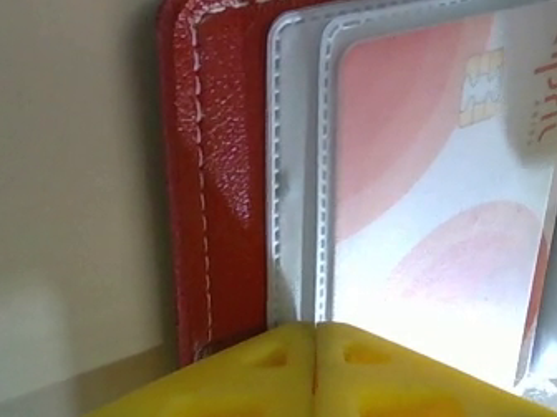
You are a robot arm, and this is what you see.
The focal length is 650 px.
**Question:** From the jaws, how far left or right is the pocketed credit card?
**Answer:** The side offset from the fingertips to the pocketed credit card works out to 20 millimeters right.

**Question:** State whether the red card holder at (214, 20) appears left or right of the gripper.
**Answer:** With the gripper as reference, the red card holder sits to the left.

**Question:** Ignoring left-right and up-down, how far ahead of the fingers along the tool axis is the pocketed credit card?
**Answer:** Ignoring sideways offset, the pocketed credit card is ahead of the fingertips along the gripper's pointing direction by 19 millimeters.

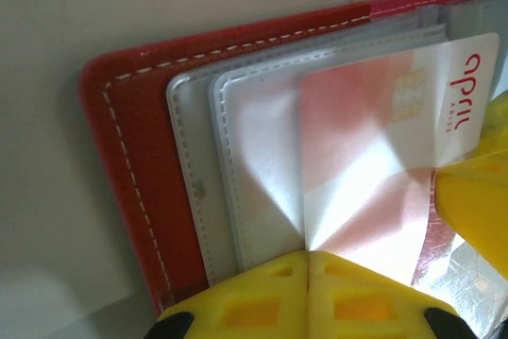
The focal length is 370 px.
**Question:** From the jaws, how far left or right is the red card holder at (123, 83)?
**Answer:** The side offset from the fingertips to the red card holder works out to 28 millimeters left.

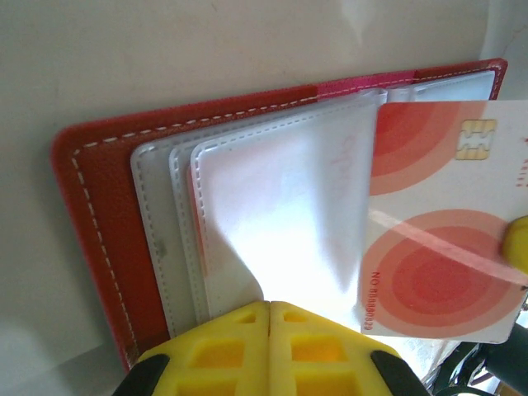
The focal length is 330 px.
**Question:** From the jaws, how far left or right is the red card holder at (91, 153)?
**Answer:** The side offset from the fingertips to the red card holder works out to 31 millimeters left.

